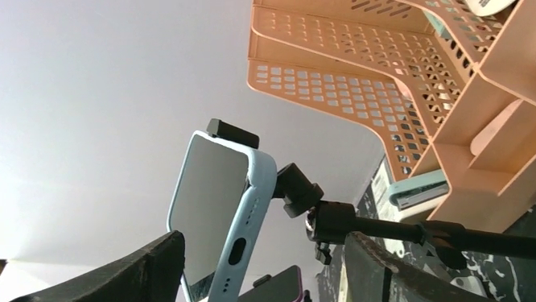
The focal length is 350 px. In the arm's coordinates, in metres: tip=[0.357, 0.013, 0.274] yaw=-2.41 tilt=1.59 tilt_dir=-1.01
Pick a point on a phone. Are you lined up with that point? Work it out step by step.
Phone: at (277, 294)
Going straight down, the gripper lands at: (263, 238)
Gap right in the image ~ -0.336 m (measured in the arm's xy plane; from this camera angle, the point appears right of the landing spot)
Gap up in the image ~ 0.205 m (measured in the arm's xy plane; from this camera angle, the point appears below the landing spot)
Image right, in the arm's axes = (cos(yaw), sin(yaw)) = (cos(-2.41), sin(-2.41)) = (-0.744, -0.668)
Image up, in the arm's axes = (-sin(yaw), cos(yaw)) = (0.668, -0.744)
Move = gap right * image right + gap up * image up = -0.336 * (-0.744, -0.668) + 0.205 * (0.668, -0.744) = (0.387, 0.072) m
Goal = tip + move = (0.357, 0.013) + (0.387, 0.072) = (0.744, 0.085) m
Length of the move = sqrt(0.387**2 + 0.072**2) = 0.394 m
Lined up (within 0.02 m)? 0.394 >= 0.02, so no
